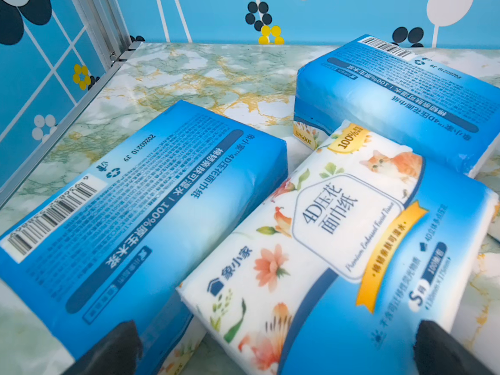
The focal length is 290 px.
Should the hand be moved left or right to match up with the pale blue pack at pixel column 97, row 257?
left
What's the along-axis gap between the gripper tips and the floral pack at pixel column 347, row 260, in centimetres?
2.7
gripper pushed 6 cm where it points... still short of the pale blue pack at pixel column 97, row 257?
No
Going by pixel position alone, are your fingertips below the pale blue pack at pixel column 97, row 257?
Yes
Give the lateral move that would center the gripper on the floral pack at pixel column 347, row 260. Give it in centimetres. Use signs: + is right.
3.1
